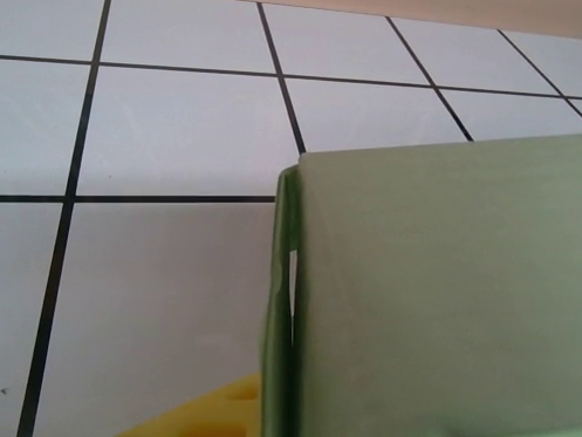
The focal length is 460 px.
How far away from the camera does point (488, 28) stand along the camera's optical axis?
379mm

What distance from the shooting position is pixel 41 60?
0.24 m

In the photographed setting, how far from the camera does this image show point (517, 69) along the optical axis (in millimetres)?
333

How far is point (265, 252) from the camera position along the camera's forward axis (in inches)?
6.93

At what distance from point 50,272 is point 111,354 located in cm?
3.8

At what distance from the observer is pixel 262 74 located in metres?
0.27

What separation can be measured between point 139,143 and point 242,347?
0.355ft

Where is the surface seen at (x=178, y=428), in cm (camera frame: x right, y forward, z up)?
(-1.7, 6.8, -3.1)

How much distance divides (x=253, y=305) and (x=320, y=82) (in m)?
0.16

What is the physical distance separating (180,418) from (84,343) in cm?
8.3

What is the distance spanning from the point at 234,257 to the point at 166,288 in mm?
28

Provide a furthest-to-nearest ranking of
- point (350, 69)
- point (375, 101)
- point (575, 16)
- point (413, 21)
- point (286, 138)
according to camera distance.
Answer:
point (575, 16), point (413, 21), point (350, 69), point (375, 101), point (286, 138)

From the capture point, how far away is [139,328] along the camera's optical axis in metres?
0.15

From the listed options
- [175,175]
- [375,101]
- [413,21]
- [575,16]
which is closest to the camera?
[175,175]

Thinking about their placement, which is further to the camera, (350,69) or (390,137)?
(350,69)

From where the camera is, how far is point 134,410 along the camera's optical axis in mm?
129

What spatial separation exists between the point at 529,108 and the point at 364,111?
4.69 inches

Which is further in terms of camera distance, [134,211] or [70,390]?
[134,211]

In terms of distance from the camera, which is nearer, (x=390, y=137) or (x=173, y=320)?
(x=173, y=320)

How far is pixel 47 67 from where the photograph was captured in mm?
234

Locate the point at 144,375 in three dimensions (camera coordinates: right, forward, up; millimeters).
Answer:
(-43, 136, -47)

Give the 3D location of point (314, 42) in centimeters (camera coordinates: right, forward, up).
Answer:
(1.5, 30.4, 11.5)

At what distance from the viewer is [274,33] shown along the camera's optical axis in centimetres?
30.3
